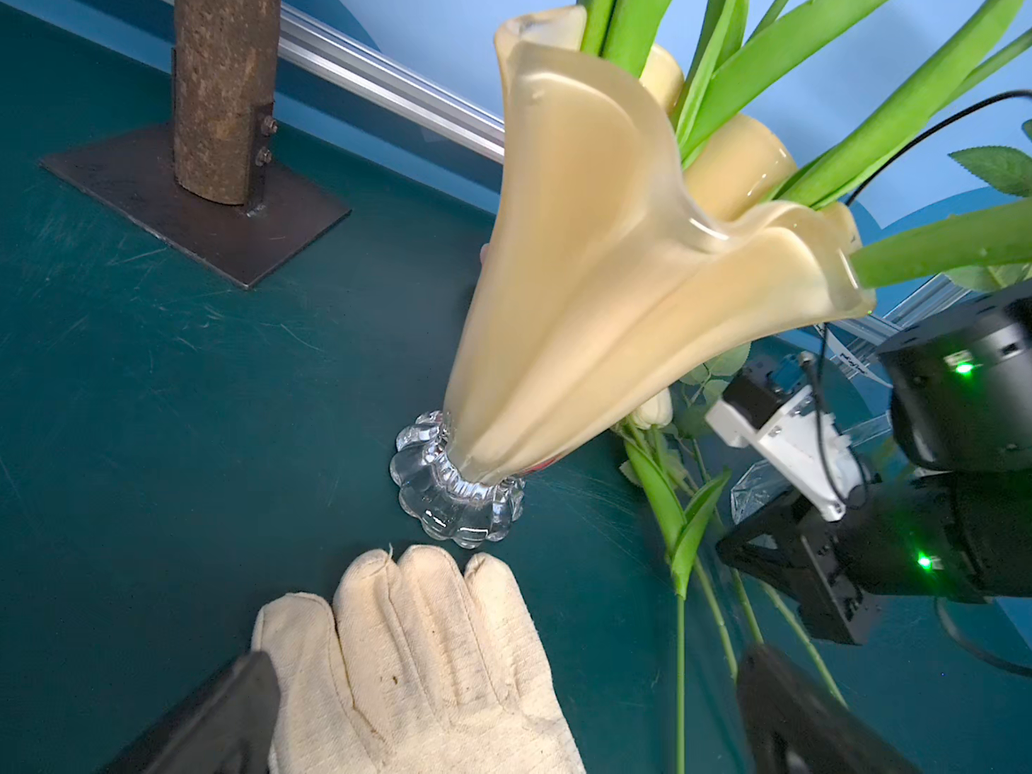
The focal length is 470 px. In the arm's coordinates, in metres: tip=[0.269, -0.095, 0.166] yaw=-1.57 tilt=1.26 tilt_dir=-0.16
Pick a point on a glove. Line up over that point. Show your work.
Glove: at (414, 659)
Going straight down, the gripper lands at: (347, 751)
Error right in the picture ~ 0.023 m
Error up in the picture ~ 0.033 m
Picture right, in the arm's axes = (cos(yaw), sin(yaw)) = (cos(-1.57), sin(-1.57)) = (0.001, -1.000)
Picture up, in the arm's axes = (-sin(yaw), cos(yaw)) = (1.000, 0.001)
Move = error right * picture right + error up * picture up = 0.023 * (0.001, -1.000) + 0.033 * (1.000, 0.001) = (0.033, -0.023) m
Goal = tip + move = (0.269, -0.095) + (0.033, -0.023) = (0.302, -0.118) m
Length of the move = sqrt(0.033**2 + (-0.023)**2) = 0.040 m
Lined up to begin with (within 0.02 m)? 0.040 >= 0.02, so no
